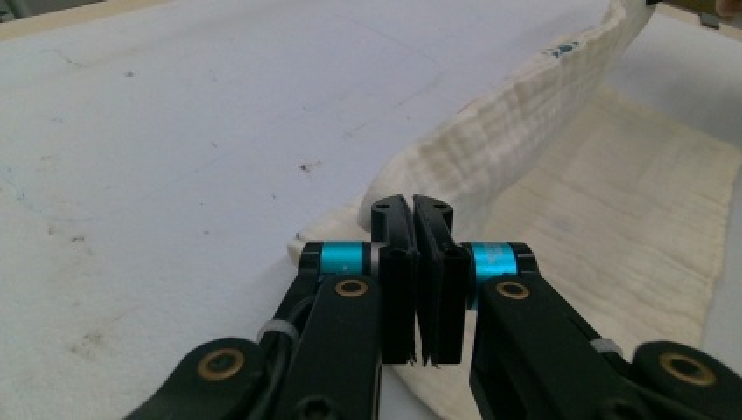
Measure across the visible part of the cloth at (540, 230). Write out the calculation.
Physical size ~ 13.4 cm
Endpoints: (457, 114), (628, 353)
Size in the image = sqrt((628 - 457)**2 + (353 - 114)**2) = 294 px
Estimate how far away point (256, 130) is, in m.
0.241
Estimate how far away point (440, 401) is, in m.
0.148
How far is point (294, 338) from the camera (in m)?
0.066
